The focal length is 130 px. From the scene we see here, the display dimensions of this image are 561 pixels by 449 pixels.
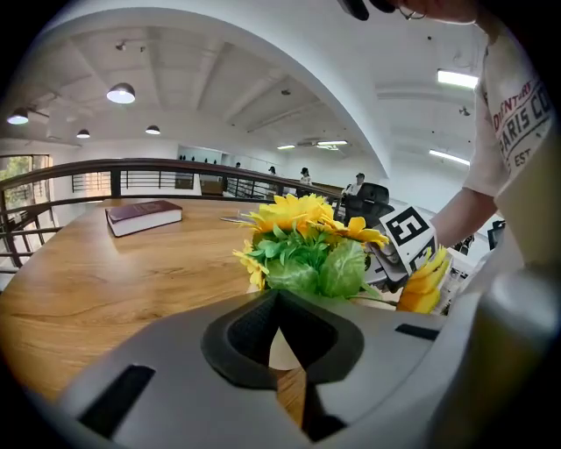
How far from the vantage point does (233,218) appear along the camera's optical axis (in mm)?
512

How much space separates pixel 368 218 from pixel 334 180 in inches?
166.21

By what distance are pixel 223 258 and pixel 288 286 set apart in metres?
0.200

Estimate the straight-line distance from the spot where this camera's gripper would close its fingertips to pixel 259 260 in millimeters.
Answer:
33

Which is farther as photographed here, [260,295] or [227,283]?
[227,283]

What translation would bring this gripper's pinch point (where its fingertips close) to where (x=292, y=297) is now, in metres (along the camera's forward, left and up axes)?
(-0.020, -0.003, -0.001)

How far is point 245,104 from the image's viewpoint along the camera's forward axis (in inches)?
127.53

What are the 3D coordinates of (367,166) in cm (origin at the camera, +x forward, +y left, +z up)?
(394.7, -318.7, 205.2)

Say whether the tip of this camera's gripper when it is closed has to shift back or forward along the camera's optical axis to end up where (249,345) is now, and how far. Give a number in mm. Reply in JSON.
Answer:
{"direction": "back", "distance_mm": 44}

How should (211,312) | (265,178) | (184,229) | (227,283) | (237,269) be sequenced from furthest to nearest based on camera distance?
(265,178), (184,229), (237,269), (227,283), (211,312)

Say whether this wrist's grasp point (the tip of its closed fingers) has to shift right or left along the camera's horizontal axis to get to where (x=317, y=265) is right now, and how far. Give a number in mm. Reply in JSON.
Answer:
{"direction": "right", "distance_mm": 33}

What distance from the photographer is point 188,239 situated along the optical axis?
300 millimetres

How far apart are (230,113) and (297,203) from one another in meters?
5.620

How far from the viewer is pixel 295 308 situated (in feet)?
0.269

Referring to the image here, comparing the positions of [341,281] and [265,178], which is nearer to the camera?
[341,281]

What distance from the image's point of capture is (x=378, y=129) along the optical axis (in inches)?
81.49

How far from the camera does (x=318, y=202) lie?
0.487 feet

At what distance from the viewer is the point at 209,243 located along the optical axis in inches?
12.19

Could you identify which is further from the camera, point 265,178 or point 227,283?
point 265,178

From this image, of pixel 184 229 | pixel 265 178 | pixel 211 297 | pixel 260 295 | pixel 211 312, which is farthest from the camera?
pixel 265 178

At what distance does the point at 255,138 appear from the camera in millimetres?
5326

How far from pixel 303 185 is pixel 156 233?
1.276 metres

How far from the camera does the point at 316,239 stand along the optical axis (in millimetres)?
135

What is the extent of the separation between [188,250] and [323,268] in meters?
0.281

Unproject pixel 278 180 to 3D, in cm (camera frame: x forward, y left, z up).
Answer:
(111.6, -0.5, 38.1)

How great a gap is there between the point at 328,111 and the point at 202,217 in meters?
4.045

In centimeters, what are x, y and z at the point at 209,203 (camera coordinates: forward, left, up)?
(70.4, 38.7, 12.0)
